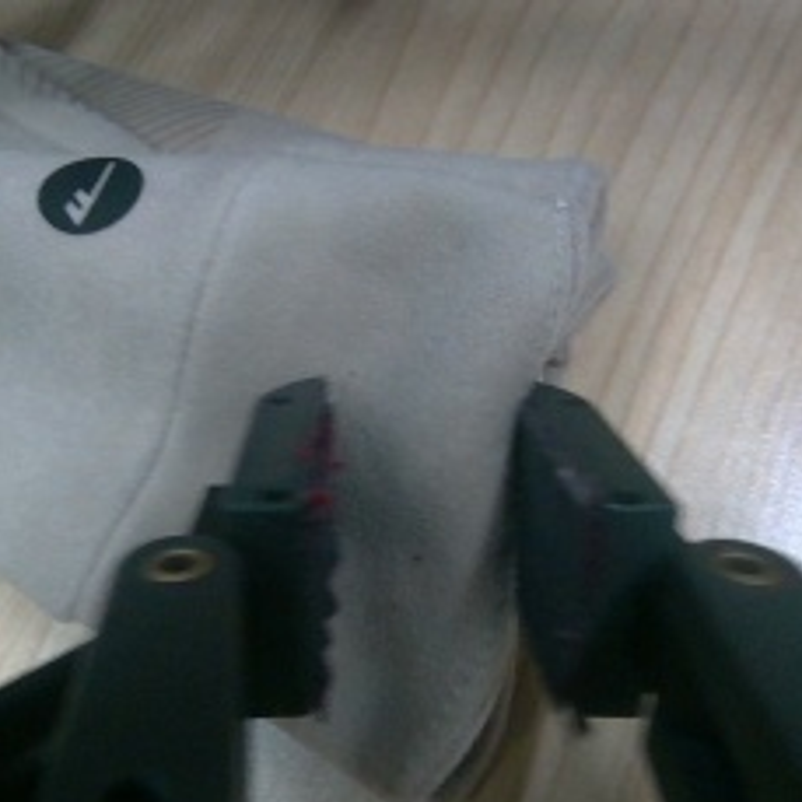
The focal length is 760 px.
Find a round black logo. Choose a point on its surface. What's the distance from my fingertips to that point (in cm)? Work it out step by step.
Where the fingertips would meet: pixel (411, 471), depth ≈ 11.4 cm
Round black logo: pixel (92, 190), depth ≈ 12.3 cm
Ahead = object depth - fingertip depth = 12.3 - 11.4 = 0.9 cm
Right of the fingertips ≈ -5.1 cm
Down from the fingertips ≈ -4.5 cm
Distance = √(ahead² + right² + down²) = √(0.9² + (-5.1)² + (-4.5)²) = 6.9 cm
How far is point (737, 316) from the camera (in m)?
0.115
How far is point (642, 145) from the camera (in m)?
0.129
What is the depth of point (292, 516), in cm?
7.2
